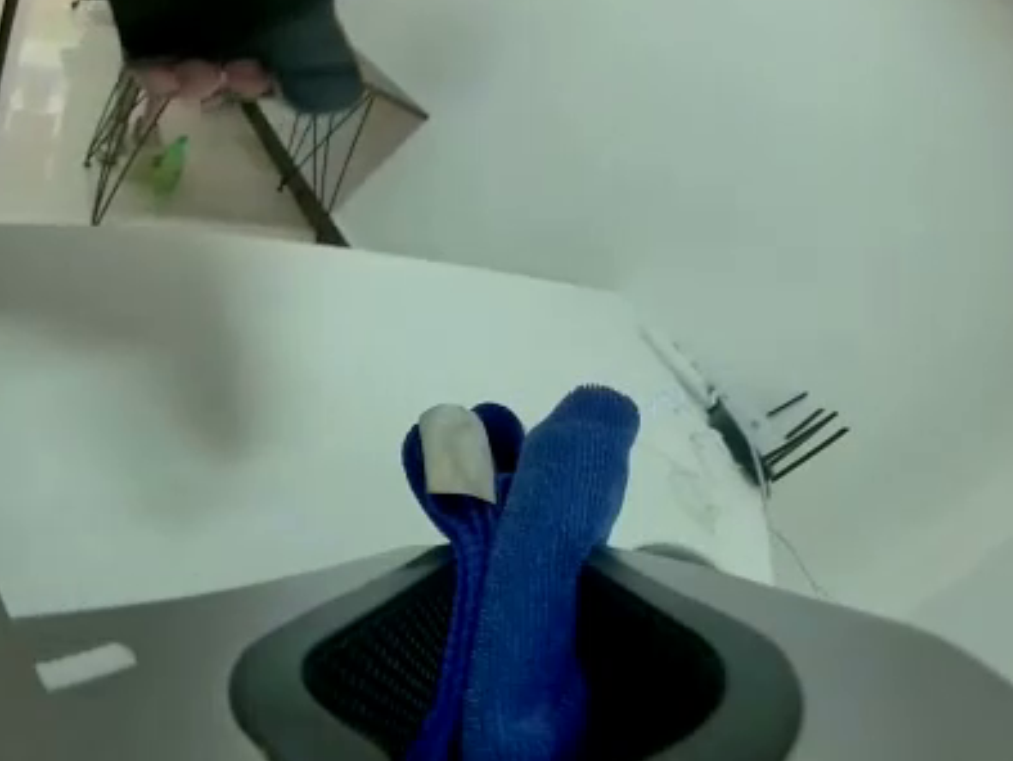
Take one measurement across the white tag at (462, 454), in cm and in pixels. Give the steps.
Physical size: about 1.8 cm
Endpoints: (426, 461), (489, 450)
Size in pixels = sqrt((489 - 426)^2 + (461 - 450)^2) = 64 px
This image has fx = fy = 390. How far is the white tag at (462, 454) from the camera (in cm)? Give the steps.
Depth = focal length * physical size / size in pixels = 390 * 1.8 / 64 = 11.0 cm
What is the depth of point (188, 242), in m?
0.20
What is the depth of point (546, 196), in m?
1.09
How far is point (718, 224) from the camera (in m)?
0.90
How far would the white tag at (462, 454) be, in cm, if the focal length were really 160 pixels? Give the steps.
Depth = focal length * physical size / size in pixels = 160 * 1.8 / 64 = 4.5 cm
